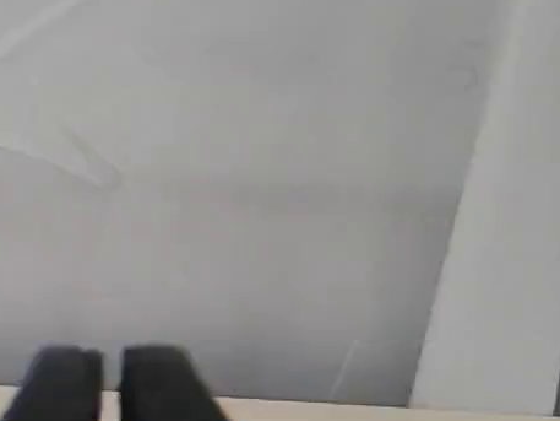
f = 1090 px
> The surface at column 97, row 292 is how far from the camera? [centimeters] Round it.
72 centimeters
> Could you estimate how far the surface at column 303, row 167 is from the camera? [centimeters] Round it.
71 centimeters
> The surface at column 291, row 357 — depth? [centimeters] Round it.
75 centimeters
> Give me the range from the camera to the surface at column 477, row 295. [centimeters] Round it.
74 centimeters
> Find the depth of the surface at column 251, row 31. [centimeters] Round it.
68 centimeters
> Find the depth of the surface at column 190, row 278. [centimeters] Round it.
72 centimeters
